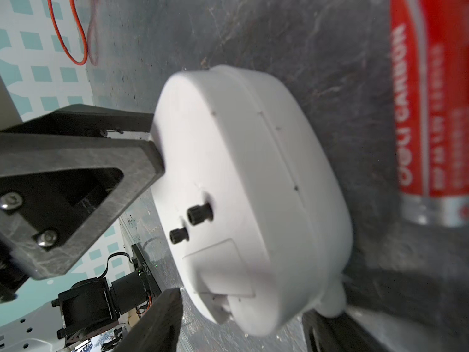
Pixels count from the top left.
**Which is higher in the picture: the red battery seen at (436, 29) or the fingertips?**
The red battery seen at (436, 29).

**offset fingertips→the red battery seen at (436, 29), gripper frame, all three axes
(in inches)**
1.4 in right, 3.7 in up, 0.6 in back.

